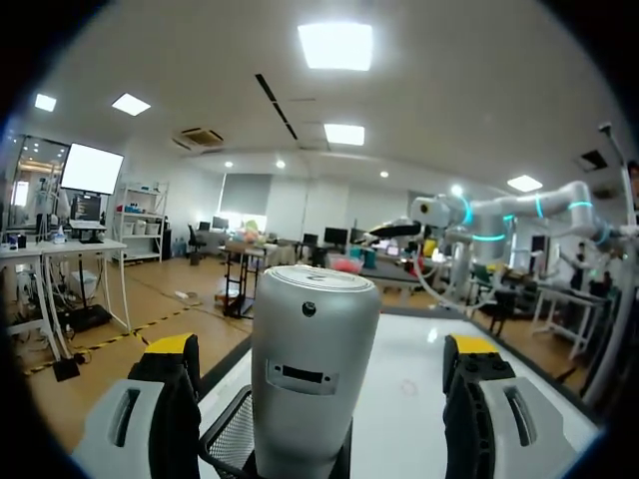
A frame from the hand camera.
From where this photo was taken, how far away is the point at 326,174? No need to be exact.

Approx. 480cm.

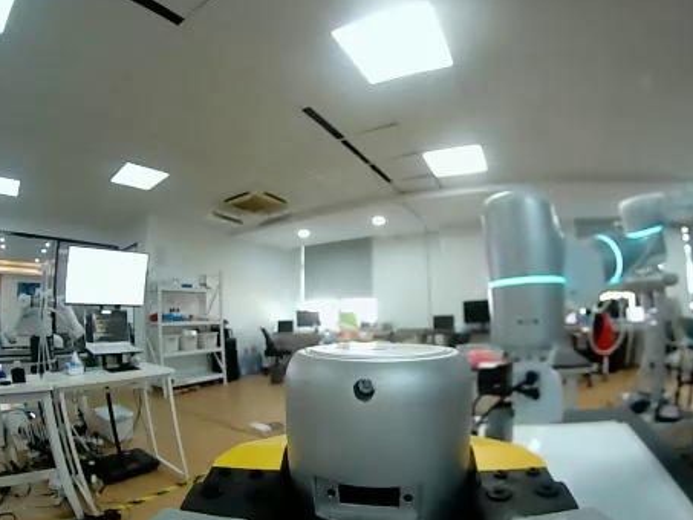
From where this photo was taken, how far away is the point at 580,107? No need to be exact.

Approx. 197cm.

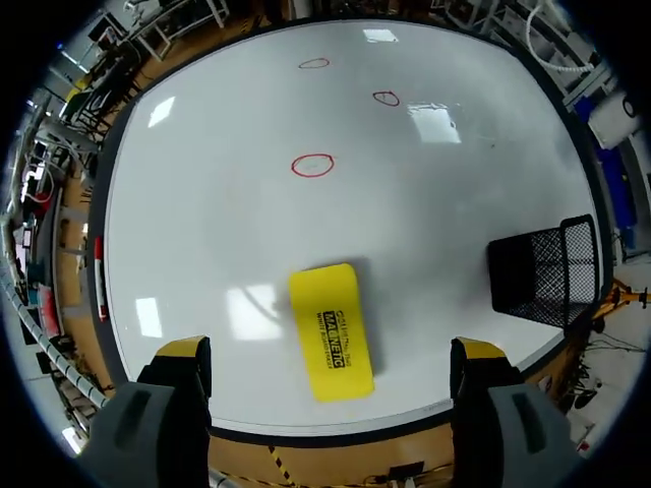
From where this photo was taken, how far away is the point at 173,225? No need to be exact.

Approx. 19cm.

